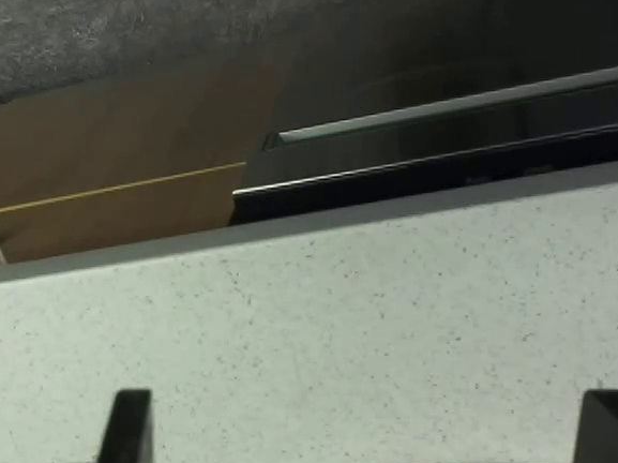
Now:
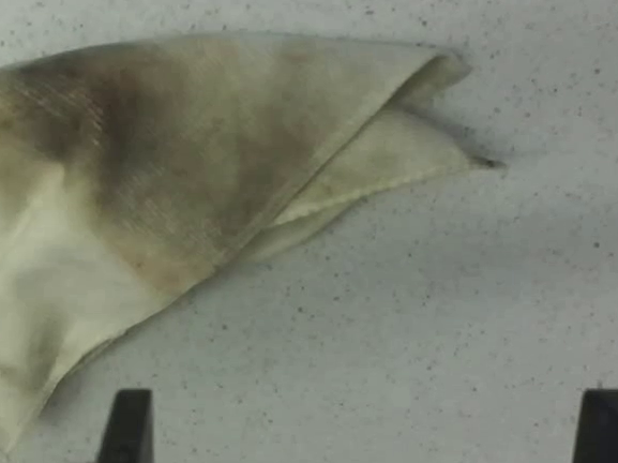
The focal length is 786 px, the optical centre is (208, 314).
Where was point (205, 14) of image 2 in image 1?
[493, 451]
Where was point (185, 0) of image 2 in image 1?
[480, 443]
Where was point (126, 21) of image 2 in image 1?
[438, 452]
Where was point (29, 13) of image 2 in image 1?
[374, 444]
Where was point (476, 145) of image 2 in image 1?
out of view
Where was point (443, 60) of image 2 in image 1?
out of view
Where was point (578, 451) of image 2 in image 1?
on the gripper
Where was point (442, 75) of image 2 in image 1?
out of view
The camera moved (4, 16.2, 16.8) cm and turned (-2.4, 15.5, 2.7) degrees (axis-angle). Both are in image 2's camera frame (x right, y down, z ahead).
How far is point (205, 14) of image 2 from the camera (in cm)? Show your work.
Match in image 1: (493, 451)
Lens distortion: small
Without the rotation = (493, 451) rotated by (2.4, -15.5, -2.7) degrees = (273, 402)
Parallax in y = 402 - 14 = 388 px
Pixels from centre = 402 - 314 = 88 px
Depth = (focal length · move down - pixels from centre · move ahead) / parallax = (786 · 16.2 - 88 · 16.8) / 388 = (12733.2 - 1478.4) / 388 = 11254.8 / 388 = 29.0 cm
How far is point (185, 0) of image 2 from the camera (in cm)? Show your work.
Match in image 1: (480, 443)
Lens distortion: small
Without the rotation = (480, 443) rotated by (2.4, -15.5, -2.7) degrees = (261, 396)
Parallax in y = 396 - 0 = 396 px
Pixels from centre = 396 - 314 = 82 px
Depth = (focal length · move down - pixels from centre · move ahead) / parallax = (786 · 16.2 - 82 · 16.8) / 396 = (12733.2 - 1377.6) / 396 = 11355.6 / 396 = 28.7 cm
